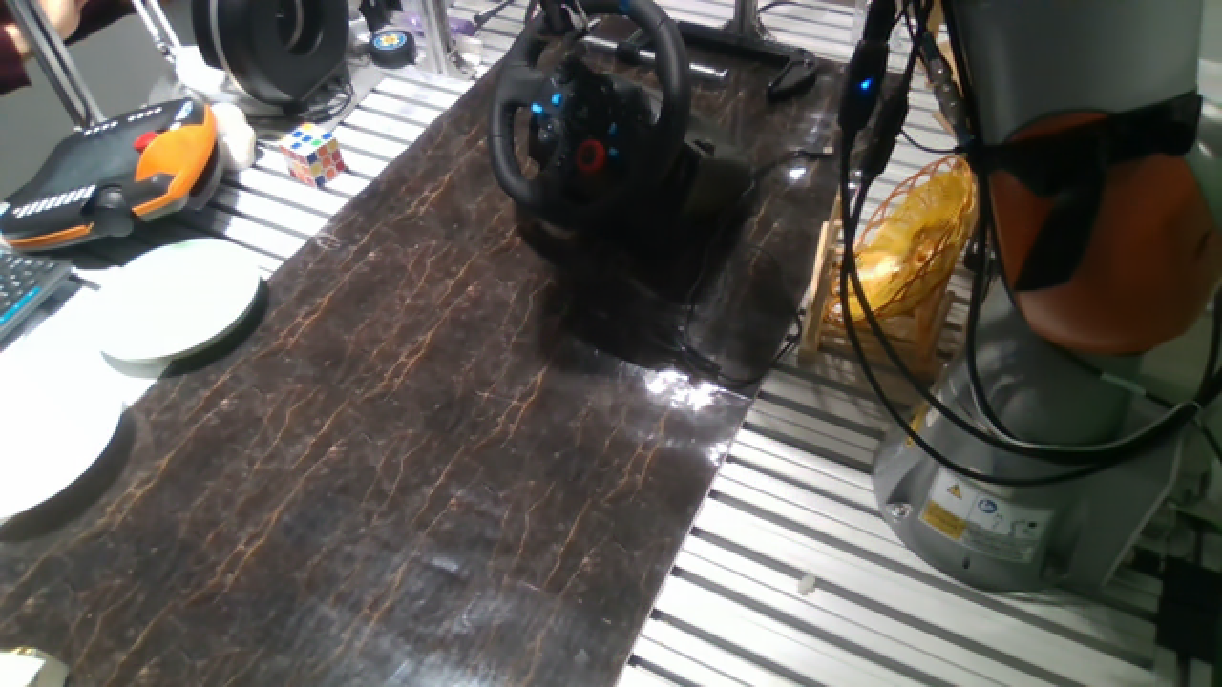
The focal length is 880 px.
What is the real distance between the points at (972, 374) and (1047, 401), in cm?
5.6
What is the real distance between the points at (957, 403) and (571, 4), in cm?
53.9
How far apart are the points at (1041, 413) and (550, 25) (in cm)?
57.2
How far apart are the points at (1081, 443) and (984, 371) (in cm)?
8.4
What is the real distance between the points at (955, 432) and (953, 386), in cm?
3.6
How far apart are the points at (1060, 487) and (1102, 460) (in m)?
0.04
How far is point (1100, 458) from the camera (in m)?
0.64
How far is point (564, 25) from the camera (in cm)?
85.6
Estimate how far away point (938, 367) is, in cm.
72.2
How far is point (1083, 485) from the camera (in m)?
0.66
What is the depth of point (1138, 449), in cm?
65.2
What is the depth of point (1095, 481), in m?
0.65
